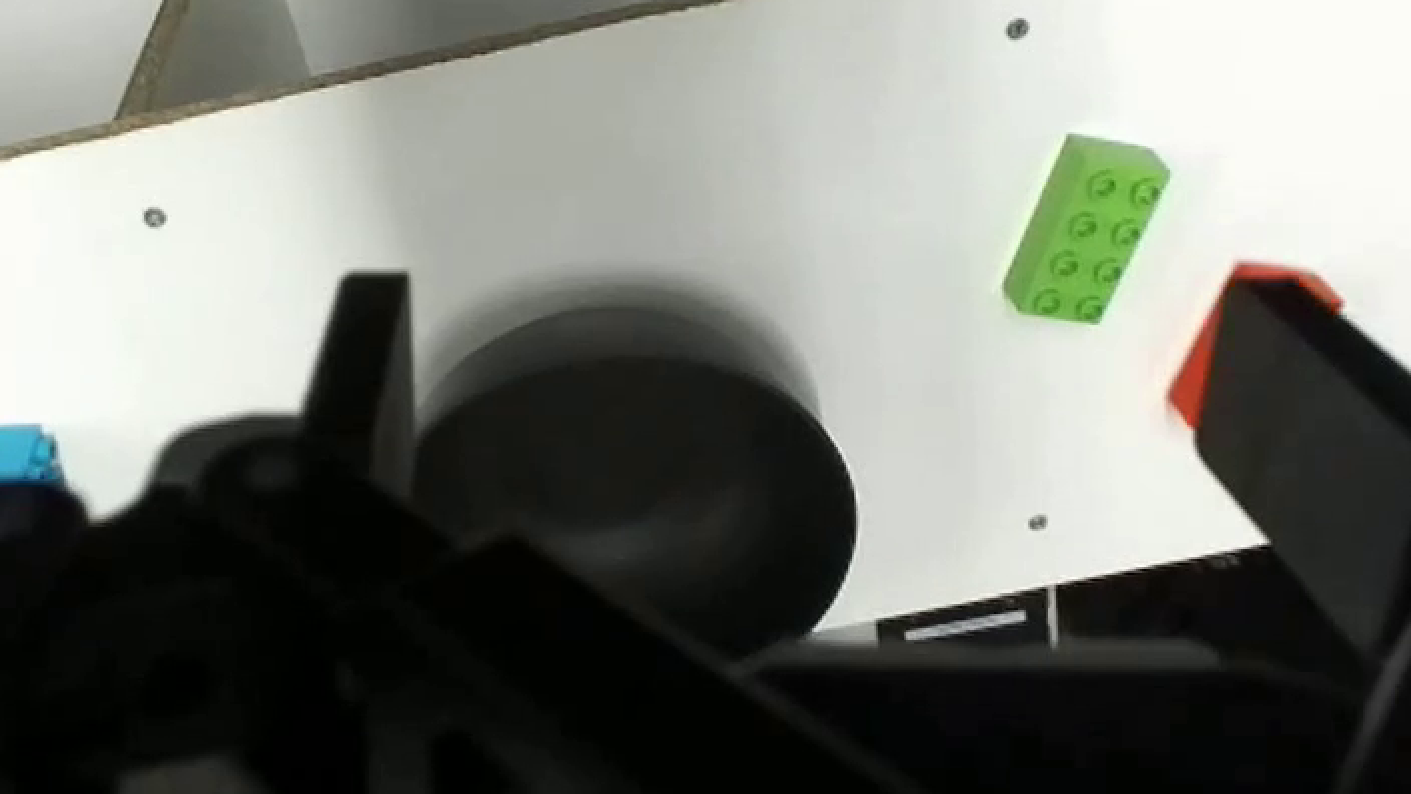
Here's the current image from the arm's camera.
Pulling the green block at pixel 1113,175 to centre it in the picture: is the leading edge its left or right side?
Left
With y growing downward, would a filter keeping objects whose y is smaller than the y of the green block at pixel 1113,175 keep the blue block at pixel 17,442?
No
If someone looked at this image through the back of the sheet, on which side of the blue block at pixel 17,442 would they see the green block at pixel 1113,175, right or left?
Left
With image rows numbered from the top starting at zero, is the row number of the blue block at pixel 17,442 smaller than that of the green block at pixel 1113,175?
No
